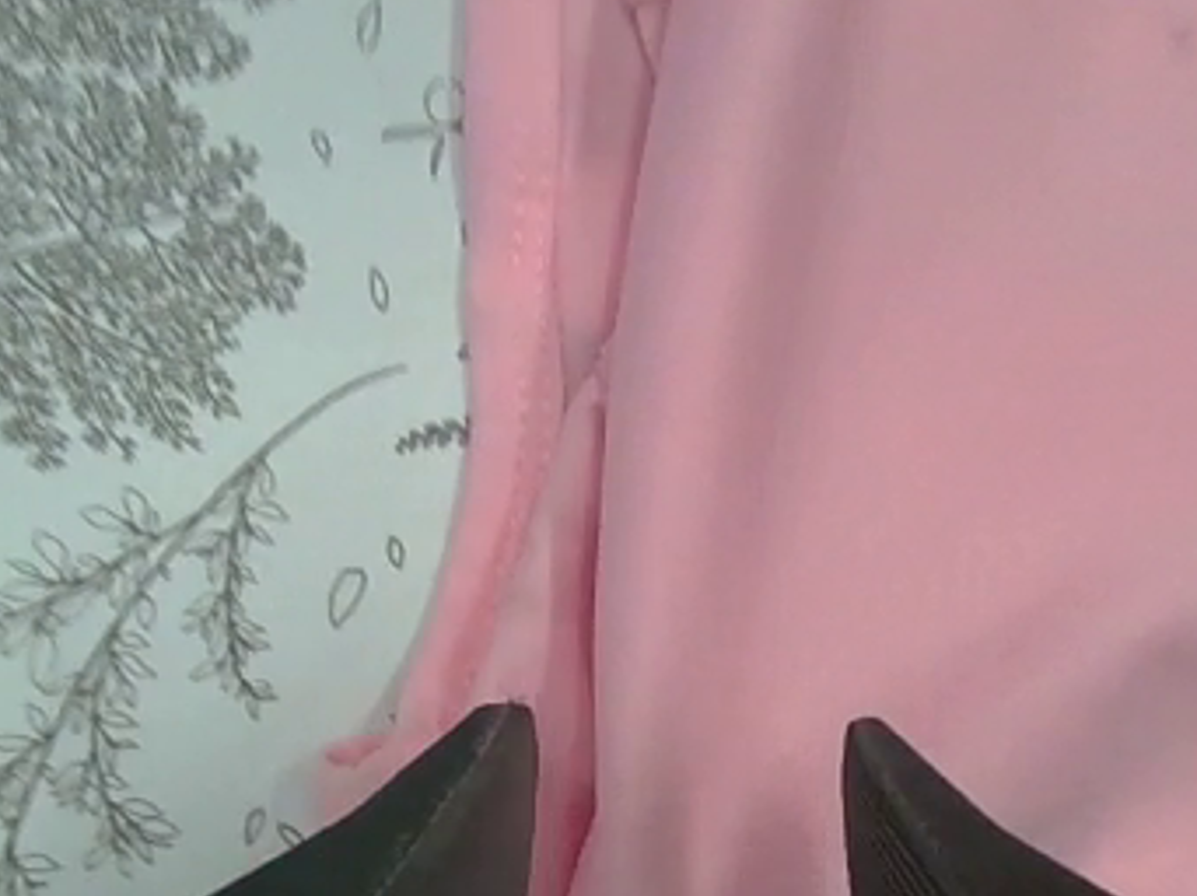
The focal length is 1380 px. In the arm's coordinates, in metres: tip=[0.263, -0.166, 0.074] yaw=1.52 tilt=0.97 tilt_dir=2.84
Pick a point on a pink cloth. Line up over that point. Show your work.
Pink cloth: at (1055, 166)
Where the gripper would land: (604, 730)
Gap right in the image ≈ 0.069 m
Gap up in the image ≈ 0.083 m
Image right, in the arm's axes = (cos(yaw), sin(yaw)) = (cos(1.52), sin(1.52)) = (0.051, 0.999)
Image up, in the arm's axes = (-sin(yaw), cos(yaw)) = (-0.999, 0.051)
Move = gap right * image right + gap up * image up = 0.069 * (0.051, 0.999) + 0.083 * (-0.999, 0.051) = (-0.079, 0.073) m
Target = tip + move = (0.263, -0.166) + (-0.079, 0.073) = (0.184, -0.093) m
Distance to move = sqrt((-0.079)^2 + 0.073^2) = 0.108 m
Lined up before the move (within 0.02 m)? 0.108 >= 0.02, so no
